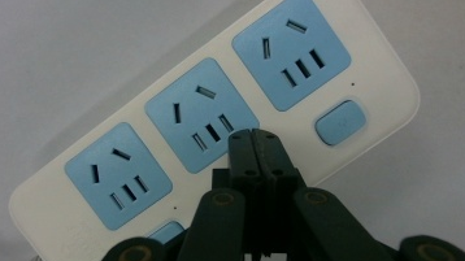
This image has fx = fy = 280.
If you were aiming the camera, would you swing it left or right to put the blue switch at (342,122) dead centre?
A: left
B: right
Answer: B: right
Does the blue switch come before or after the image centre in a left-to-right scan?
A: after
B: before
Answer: A: after
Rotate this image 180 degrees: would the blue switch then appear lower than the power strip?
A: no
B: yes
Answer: A: no
